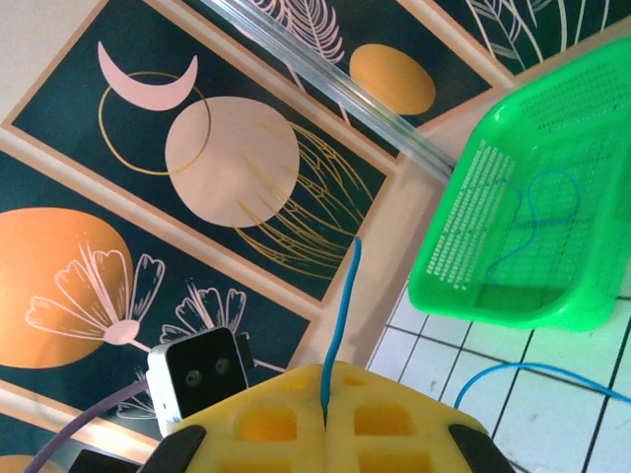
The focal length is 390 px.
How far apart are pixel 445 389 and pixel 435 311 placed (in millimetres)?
129

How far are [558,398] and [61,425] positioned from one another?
0.71m

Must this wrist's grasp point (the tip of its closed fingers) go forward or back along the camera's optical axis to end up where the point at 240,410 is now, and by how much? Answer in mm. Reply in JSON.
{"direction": "back", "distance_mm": 24}

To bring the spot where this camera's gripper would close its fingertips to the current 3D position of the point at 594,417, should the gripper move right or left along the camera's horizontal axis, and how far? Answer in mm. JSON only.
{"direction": "right", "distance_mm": 262}

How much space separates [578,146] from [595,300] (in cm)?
28.7

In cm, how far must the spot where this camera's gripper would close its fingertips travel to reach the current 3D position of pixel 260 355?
68.1

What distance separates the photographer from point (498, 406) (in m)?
0.45

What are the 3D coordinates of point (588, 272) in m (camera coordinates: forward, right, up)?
(0.337, 0.238, -0.028)

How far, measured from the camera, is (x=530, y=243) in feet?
1.76

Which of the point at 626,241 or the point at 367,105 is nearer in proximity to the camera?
the point at 626,241

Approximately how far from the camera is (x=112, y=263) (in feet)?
2.16

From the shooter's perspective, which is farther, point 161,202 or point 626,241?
point 161,202

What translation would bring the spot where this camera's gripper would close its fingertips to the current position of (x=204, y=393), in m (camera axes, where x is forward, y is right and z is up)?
(0.107, -0.059, -0.045)

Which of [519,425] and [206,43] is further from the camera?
[206,43]

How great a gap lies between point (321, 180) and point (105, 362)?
512mm

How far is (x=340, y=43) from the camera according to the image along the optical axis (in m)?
0.71

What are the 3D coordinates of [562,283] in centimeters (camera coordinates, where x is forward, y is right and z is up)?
(46.2, 29.6, -5.1)

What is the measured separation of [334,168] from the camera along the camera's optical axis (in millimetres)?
807

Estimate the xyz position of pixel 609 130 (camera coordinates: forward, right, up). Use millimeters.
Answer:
(515, 393, 147)

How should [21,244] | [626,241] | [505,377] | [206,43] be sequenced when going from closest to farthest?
[626,241] → [505,377] → [21,244] → [206,43]

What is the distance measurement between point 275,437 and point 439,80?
71.7cm

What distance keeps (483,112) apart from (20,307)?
841 mm

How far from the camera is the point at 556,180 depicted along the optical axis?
0.55 m

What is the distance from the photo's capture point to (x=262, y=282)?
74.7 centimetres

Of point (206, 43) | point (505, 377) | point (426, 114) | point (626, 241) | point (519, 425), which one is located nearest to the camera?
point (626, 241)

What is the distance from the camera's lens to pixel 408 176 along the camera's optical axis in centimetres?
86.3

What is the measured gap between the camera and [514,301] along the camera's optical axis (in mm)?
511
